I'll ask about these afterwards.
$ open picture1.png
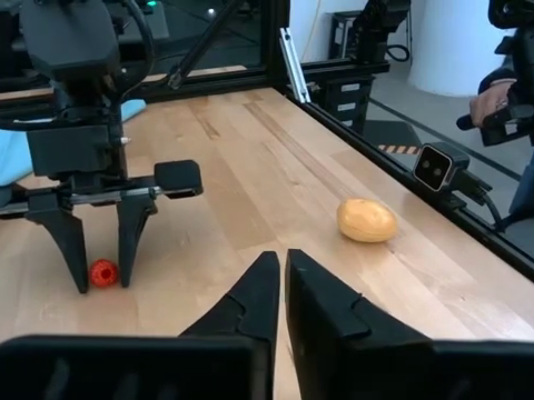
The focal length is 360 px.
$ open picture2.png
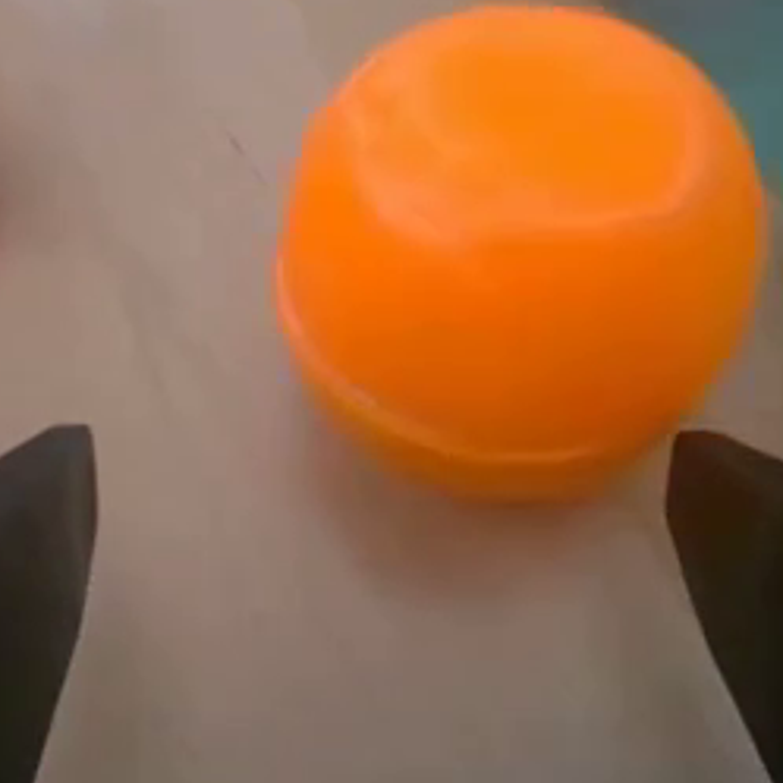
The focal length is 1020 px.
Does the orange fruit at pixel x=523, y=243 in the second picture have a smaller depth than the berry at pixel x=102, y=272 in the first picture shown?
Yes

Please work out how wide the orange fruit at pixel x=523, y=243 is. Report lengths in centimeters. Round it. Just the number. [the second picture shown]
5

